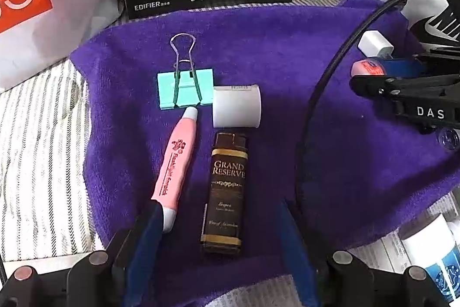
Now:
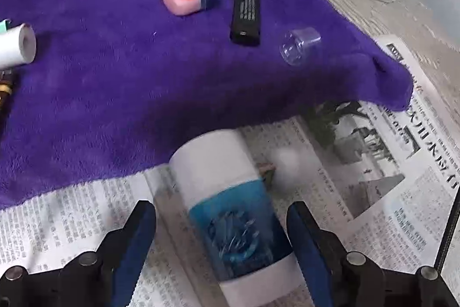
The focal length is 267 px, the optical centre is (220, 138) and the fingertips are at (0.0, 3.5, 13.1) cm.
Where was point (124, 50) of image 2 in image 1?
[341, 129]
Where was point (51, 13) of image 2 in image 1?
[245, 67]
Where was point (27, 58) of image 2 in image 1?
[258, 122]
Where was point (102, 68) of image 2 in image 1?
[333, 146]
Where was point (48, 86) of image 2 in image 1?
[285, 157]
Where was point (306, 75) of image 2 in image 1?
out of view
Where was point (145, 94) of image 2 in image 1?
[379, 178]
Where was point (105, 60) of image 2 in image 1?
[329, 136]
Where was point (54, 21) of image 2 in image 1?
[256, 80]
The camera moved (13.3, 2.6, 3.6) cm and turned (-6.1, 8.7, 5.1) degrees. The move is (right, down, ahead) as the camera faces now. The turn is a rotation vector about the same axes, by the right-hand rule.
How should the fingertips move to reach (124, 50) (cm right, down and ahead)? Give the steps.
Match in image 1: (341, 129)
Lens distortion: too large to triangulate
Estimated depth ~ 17.1 cm
Right of the camera ~ -6.7 cm
Down from the camera ~ -6.1 cm
From the fingertips = (right, down, depth) - fingertips = (-6.7, -6.1, 17.1) - (0.0, 3.5, 13.1) = (-6.7, -9.6, 4.0) cm
If I closed now, would that point be between the fingertips? no
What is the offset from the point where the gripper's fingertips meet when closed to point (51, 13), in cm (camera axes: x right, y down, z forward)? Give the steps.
Match in image 1: (245, 67)
Lens distortion: too large to triangulate
Estimated depth ~ 18.4 cm
Right of the camera ~ -15.1 cm
Down from the camera ~ -11.1 cm
From the fingertips = (right, down, depth) - fingertips = (-15.1, -11.1, 18.4) - (0.0, 3.5, 13.1) = (-15.1, -14.6, 5.3) cm
If I closed now, would that point be between the fingertips? no
